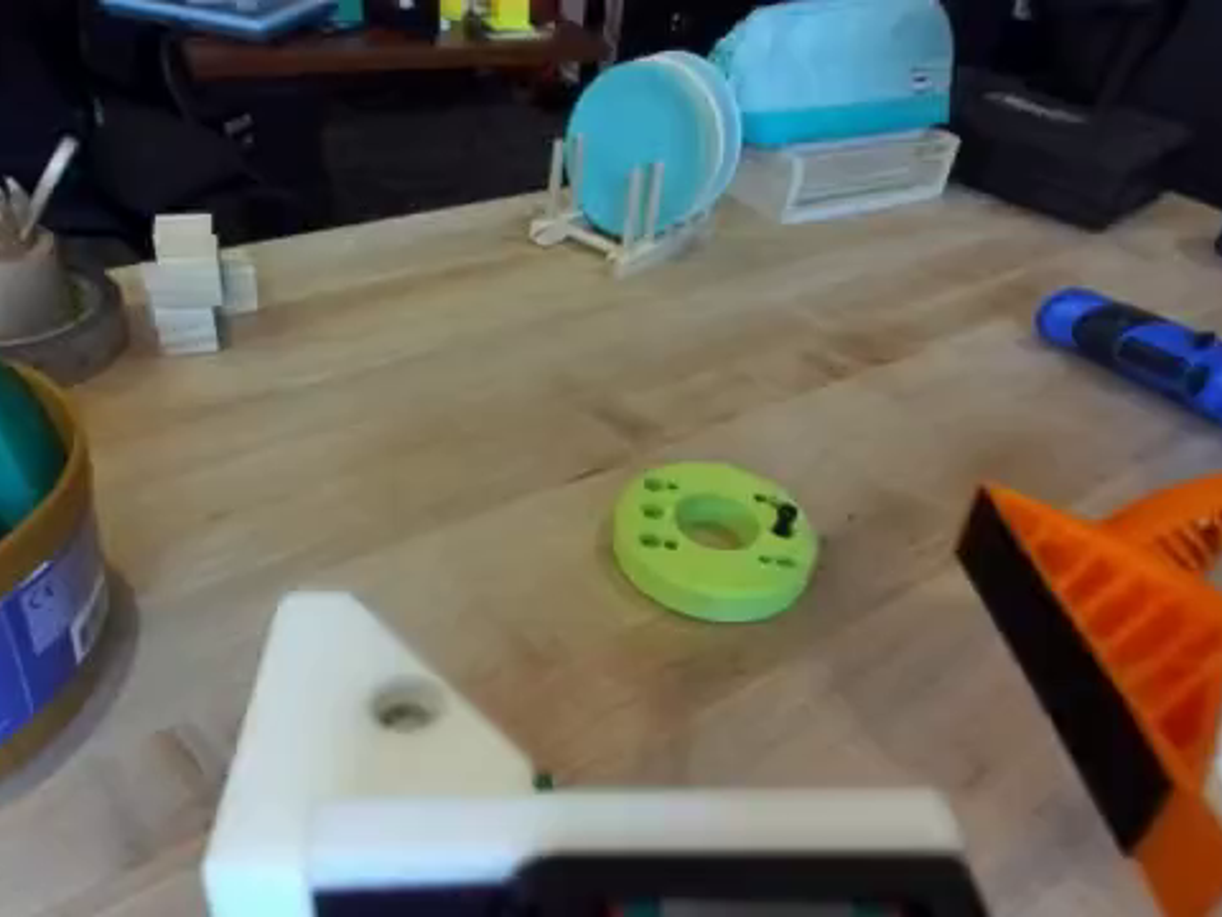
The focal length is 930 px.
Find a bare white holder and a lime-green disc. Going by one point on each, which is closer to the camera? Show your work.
Bare white holder: pixel (647, 245), depth ≈ 65.1 cm
Lime-green disc: pixel (714, 538), depth ≈ 43.0 cm
Depths: 43.0 < 65.1
Answer: lime-green disc
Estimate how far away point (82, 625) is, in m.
0.309
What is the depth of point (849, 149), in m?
0.740
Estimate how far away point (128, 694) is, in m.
0.344
